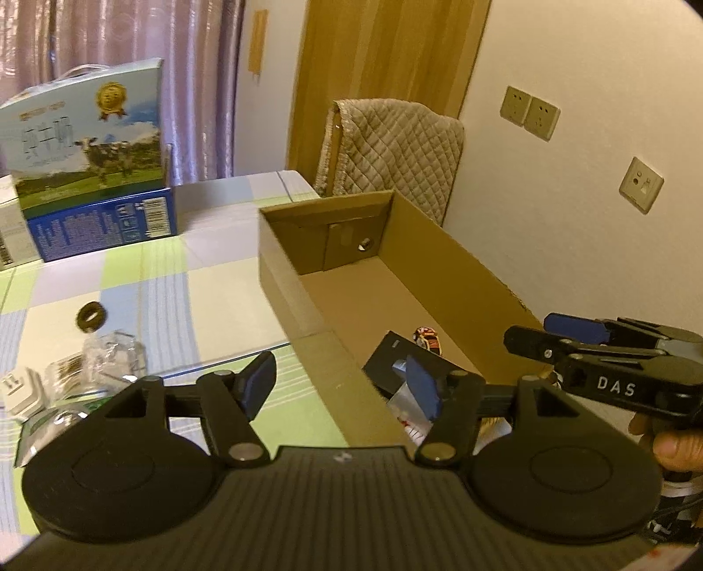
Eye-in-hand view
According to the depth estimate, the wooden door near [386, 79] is 68 centimetres from the camera.
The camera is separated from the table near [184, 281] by 45 centimetres.
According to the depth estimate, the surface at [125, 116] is 35 centimetres from the camera.
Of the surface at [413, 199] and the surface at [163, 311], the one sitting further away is the surface at [413, 199].
